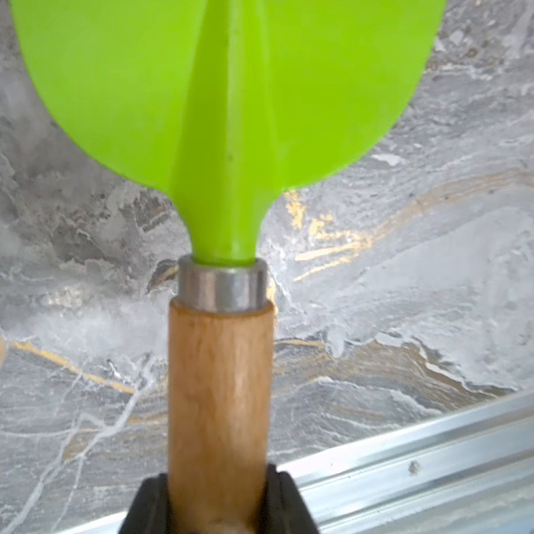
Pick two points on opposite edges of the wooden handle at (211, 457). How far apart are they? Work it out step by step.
Physical size ≈ 2.0 cm
Edges: (168, 455), (266, 460)
Size in pixels = √((266 - 168)² + (460 - 455)²) = 98 px
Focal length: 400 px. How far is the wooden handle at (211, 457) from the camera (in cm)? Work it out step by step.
Depth = focal length × physical size / size in pixels = 400 × 2.0 / 98 = 8.2 cm
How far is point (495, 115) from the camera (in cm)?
15.1
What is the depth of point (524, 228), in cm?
17.1
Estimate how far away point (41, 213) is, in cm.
13.0
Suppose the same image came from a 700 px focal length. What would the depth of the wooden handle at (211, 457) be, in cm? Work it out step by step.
Depth = focal length × physical size / size in pixels = 700 × 2.0 / 98 = 14.3 cm
